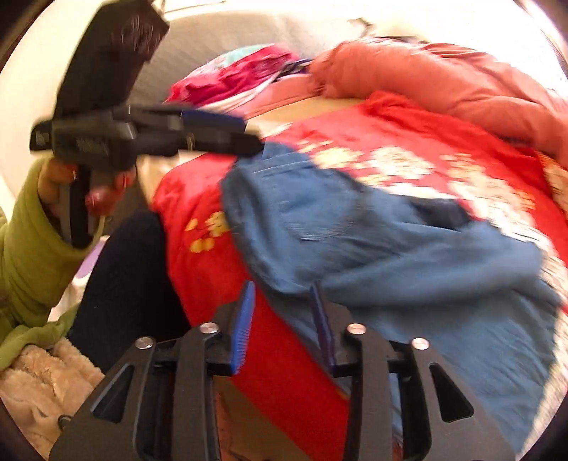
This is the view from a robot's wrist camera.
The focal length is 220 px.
Relative to the spot at <175, 280>, the spot at <253, 125> is further back by 14.6 inches.
Between the spot at <425, 306> and the spot at <189, 72>, the one that comes first in depth is the spot at <425, 306>.
The distance between the lens and the spot at <164, 111> is 5.4 inches.
The spot at <174, 93> and the spot at <175, 280> sit about 21.6 inches from each other.
The scene depth at the spot at <247, 62> is 25.7 inches.
From the viewpoint of this photo, the spot at <174, 93> is 18.7 inches away.
